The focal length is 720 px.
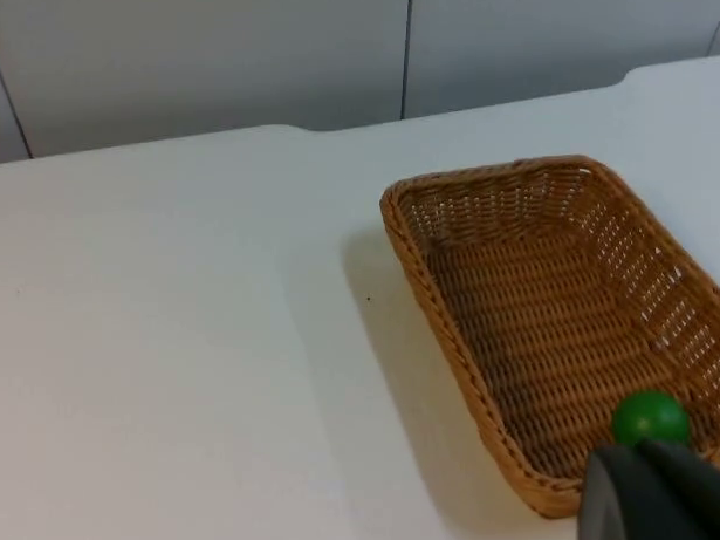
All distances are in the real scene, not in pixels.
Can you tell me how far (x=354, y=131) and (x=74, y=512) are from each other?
0.458 m

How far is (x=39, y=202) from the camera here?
0.661m

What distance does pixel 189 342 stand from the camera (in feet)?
1.754

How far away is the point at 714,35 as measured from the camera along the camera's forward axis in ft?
2.811

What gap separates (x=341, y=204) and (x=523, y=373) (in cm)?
24.2

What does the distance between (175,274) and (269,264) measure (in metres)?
0.077

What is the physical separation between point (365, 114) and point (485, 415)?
0.473m

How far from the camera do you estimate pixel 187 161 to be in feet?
2.328

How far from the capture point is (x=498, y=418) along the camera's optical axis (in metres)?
0.418

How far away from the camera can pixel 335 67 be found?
2.500 feet

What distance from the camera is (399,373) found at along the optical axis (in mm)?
512

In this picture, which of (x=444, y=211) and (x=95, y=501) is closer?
(x=95, y=501)

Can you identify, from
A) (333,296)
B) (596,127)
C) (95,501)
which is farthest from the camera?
(596,127)

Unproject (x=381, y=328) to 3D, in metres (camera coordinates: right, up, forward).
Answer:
(0.016, -0.045, 0.544)

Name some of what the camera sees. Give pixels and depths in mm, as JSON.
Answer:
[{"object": "ball", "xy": [651, 421], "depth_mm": 438}, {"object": "basket", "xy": [552, 310], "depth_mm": 552}]

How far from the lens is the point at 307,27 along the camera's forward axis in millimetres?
725

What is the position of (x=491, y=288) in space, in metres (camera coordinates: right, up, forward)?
(0.104, -0.015, 0.568)

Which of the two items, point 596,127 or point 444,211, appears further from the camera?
point 596,127
